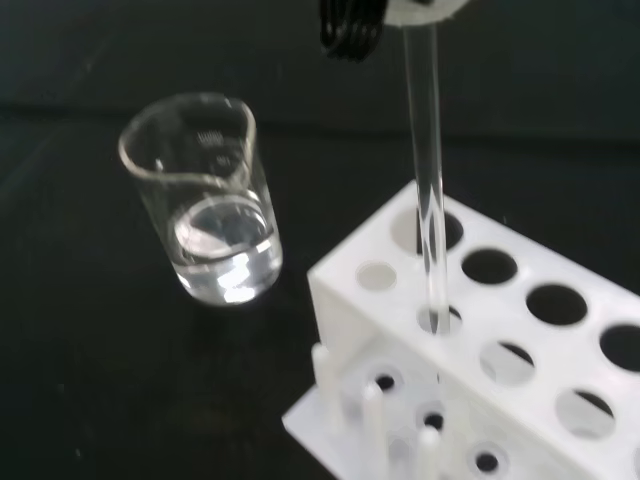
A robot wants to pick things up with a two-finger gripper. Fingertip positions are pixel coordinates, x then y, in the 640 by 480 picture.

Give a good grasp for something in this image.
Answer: [[119, 203], [282, 153]]

